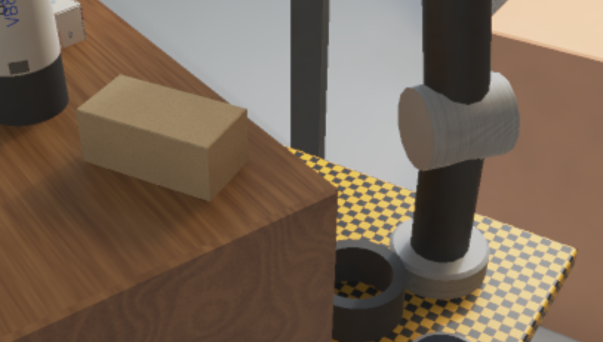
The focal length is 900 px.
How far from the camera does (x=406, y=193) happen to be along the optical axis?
3.544 feet

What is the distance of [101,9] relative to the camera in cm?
76.2

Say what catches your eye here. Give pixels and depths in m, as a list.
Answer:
- box (165,136): 0.538 m

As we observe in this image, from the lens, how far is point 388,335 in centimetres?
89.4

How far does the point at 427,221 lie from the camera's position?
35.70 inches

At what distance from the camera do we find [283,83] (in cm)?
271.0
